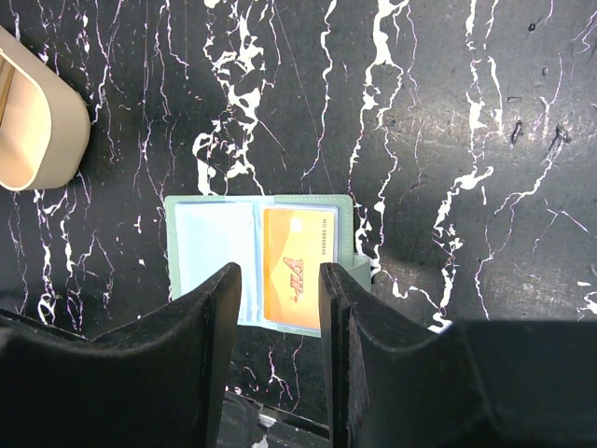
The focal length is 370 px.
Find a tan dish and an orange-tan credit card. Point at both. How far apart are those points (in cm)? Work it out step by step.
Tan dish: pixel (52, 159), depth: about 31.6 cm
Orange-tan credit card: pixel (299, 237), depth: about 26.1 cm
Gap across the image: about 22.5 cm
Depth gap = 31.6 - 26.1 = 5.5 cm
Distance = sqrt(gap across the image^2 + depth gap^2) = sqrt(22.5^2 + 5.5^2) = 23.2 cm
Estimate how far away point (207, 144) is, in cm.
28.9
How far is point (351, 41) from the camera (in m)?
0.239
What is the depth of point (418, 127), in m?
0.231
